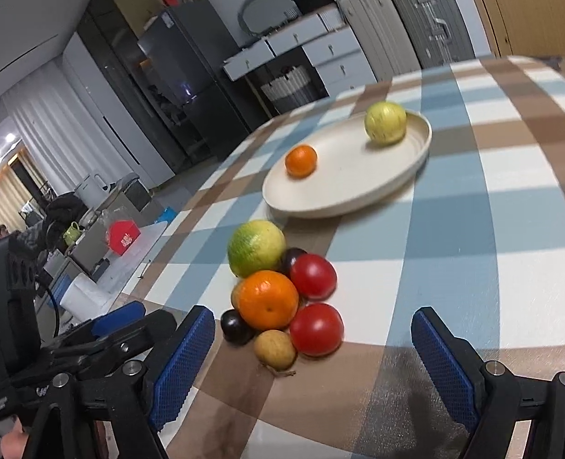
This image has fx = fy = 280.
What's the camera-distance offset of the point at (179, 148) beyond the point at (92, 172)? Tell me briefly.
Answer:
1.39 m, approximately.
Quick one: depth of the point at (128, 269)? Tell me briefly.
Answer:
The camera is 0.80 m from the point at (128, 269).
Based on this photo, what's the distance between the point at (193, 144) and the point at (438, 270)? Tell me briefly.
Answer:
About 2.93 m apart.
